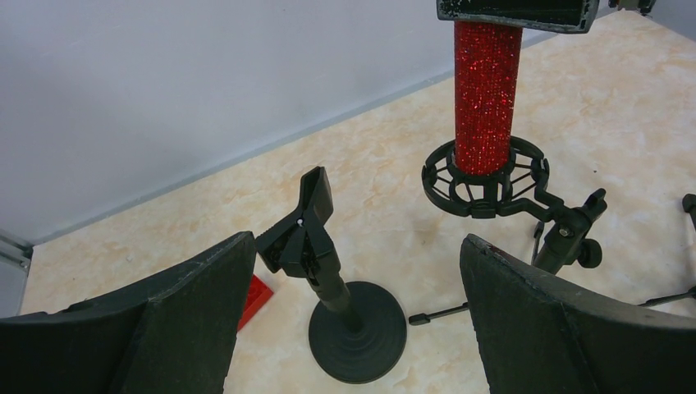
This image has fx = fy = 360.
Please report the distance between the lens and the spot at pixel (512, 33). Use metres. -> 0.197m
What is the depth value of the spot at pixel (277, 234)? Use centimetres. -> 22.1cm
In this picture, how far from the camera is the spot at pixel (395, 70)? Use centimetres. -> 61.8cm
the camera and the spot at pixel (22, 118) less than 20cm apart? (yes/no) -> no
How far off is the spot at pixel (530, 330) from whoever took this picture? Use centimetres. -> 8.8cm
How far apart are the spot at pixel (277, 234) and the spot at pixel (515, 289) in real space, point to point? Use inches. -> 6.1in
